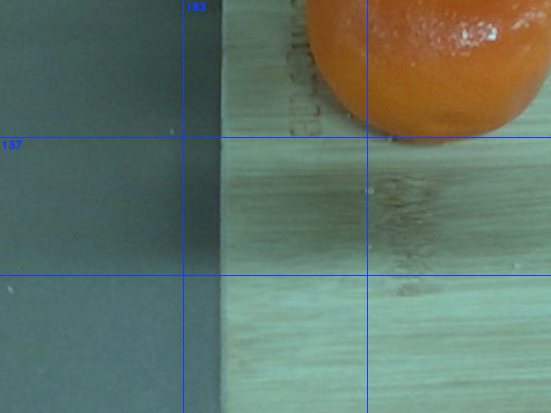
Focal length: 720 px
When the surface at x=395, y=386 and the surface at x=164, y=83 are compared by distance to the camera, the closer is the surface at x=395, y=386.
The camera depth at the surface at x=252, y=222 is 21.8 centimeters.
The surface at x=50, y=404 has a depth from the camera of 22.7 centimeters.
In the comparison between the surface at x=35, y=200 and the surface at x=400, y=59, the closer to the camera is the surface at x=400, y=59.
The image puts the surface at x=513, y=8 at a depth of 16.9 centimeters.
